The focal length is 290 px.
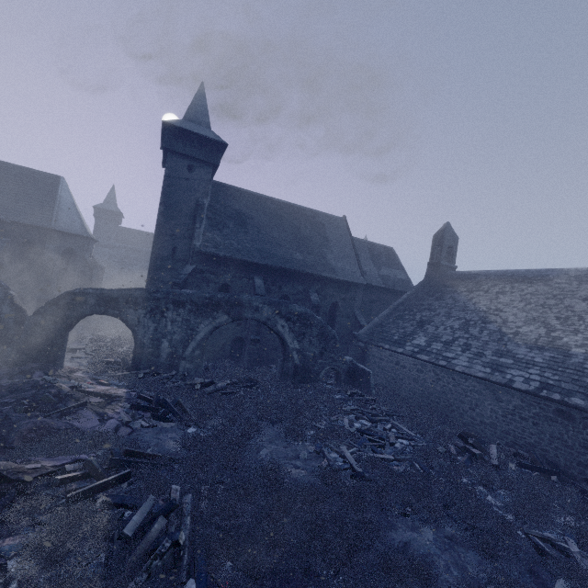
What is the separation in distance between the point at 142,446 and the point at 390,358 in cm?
1497

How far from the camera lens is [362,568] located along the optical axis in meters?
5.74

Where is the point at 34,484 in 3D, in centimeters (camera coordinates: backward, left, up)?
(-609, 537, -395)

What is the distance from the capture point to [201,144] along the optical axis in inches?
821

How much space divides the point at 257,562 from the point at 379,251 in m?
26.6

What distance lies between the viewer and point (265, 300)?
53.0ft

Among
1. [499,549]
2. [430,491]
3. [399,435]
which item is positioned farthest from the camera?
[399,435]

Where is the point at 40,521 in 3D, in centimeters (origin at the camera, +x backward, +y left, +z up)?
(-556, 479, -430)

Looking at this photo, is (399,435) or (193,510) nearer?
(193,510)

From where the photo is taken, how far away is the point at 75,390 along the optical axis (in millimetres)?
10516

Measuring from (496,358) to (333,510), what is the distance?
37.0ft

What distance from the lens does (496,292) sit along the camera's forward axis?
710 inches

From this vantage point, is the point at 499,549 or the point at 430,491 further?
the point at 430,491

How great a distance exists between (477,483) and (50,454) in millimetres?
12269

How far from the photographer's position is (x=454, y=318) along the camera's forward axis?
18062 mm

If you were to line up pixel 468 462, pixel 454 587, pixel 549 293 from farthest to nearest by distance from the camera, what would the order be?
pixel 549 293 > pixel 468 462 > pixel 454 587

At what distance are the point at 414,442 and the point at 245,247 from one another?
15023 millimetres

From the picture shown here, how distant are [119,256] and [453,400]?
42339 mm

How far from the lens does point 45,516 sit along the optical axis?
5.48 m

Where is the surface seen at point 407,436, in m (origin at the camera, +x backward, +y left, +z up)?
(-12.12, -4.68, -5.89)

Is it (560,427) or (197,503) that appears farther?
(560,427)

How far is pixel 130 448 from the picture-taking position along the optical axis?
25.2ft

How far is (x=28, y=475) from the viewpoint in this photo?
20.2ft
